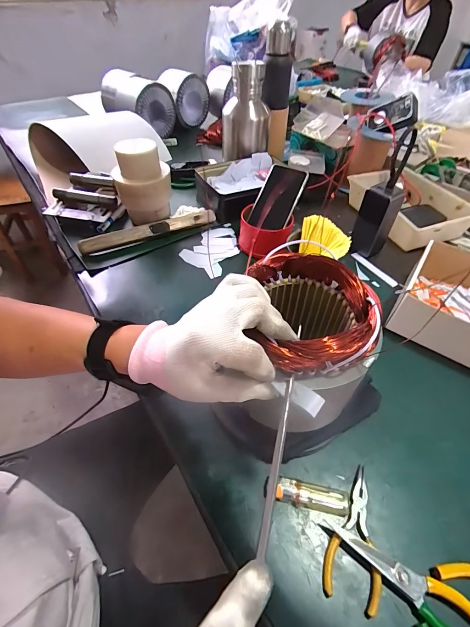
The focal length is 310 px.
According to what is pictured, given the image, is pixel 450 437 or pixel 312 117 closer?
pixel 450 437

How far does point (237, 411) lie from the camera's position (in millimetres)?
390

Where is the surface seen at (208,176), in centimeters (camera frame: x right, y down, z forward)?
(-6.5, -32.8, 74.0)

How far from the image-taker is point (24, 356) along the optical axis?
32.4 cm

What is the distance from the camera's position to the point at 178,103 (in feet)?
3.320

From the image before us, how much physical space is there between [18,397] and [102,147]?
102.7cm

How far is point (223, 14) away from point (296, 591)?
1769mm

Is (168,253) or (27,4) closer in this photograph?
(168,253)

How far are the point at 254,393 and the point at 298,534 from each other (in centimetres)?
17.4

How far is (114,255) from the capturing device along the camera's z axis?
2.009 ft

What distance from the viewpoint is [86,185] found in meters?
0.729

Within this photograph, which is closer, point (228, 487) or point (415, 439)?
point (228, 487)

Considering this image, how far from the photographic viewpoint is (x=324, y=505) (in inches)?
12.77

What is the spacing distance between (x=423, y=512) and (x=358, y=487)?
0.072 m

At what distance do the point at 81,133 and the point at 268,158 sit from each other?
0.489 m

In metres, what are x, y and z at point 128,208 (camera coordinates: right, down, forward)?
(-0.222, -0.220, 0.643)

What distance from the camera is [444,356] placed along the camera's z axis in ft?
1.495

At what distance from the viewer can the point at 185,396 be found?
0.272 m

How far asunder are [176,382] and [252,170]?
0.661 metres

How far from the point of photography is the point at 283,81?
2.597 feet

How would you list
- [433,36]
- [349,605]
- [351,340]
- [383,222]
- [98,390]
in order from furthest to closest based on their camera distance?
[433,36]
[98,390]
[383,222]
[349,605]
[351,340]

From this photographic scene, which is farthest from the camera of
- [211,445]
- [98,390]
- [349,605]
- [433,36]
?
[433,36]

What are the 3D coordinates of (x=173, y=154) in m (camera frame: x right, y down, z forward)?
(-0.204, -0.525, 1.017)
